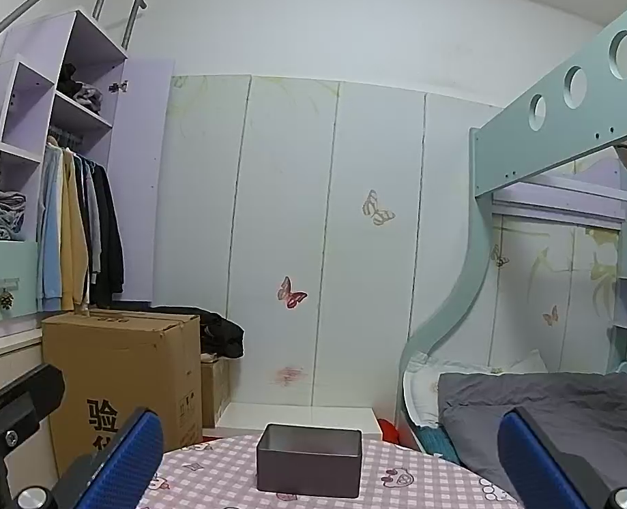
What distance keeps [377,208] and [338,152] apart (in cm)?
29.6

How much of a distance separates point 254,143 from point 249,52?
476 mm

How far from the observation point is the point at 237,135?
5.860 feet

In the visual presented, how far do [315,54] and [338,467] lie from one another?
1.792 meters

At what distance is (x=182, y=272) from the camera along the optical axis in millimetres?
1769

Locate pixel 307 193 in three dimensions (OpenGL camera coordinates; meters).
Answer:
(-0.027, 0.260, -1.778)

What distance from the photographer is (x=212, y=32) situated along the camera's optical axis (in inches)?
71.69

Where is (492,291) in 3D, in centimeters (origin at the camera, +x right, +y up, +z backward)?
(79.2, -15.4, -175.3)

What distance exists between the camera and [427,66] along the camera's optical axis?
181.5cm

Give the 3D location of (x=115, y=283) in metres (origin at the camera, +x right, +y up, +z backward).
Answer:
(-0.806, -0.107, -1.586)

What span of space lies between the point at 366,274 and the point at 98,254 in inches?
42.85

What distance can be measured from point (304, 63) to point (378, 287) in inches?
42.30

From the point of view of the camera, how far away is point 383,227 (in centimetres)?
177.2

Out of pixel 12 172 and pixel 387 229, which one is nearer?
pixel 12 172

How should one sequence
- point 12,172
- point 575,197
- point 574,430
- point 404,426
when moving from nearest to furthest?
point 574,430 < point 12,172 < point 404,426 < point 575,197

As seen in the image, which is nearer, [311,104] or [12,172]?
[12,172]

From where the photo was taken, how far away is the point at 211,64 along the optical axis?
5.947 feet

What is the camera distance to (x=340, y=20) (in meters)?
1.826

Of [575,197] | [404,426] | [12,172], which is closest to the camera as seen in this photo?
[12,172]

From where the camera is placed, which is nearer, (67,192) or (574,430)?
(574,430)

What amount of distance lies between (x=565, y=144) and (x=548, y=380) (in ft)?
3.083

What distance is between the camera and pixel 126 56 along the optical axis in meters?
1.670

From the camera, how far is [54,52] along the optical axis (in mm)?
1214
